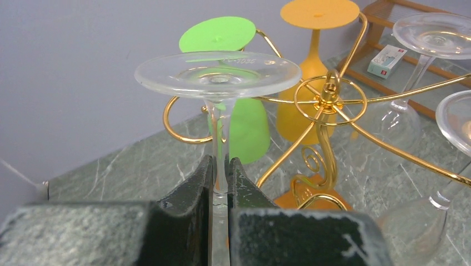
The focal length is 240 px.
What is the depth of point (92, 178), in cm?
54.4
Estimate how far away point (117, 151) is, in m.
0.59
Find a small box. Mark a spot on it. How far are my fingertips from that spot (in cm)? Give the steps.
Where the fingertips would meet: pixel (225, 162), depth ≈ 14.9 cm
Small box: pixel (386, 60), depth ≈ 64.1 cm
Forward = object depth - fingertip depth = 64.1 - 14.9 = 49.2 cm
Right of the fingertips ≈ 41.7 cm
Down from the fingertips ≈ -21.8 cm
Straight-line distance = √(forward² + right² + down²) = √(49.2² + 41.7² + (-21.8)²) = 68.1 cm
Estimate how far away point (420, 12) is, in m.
0.60
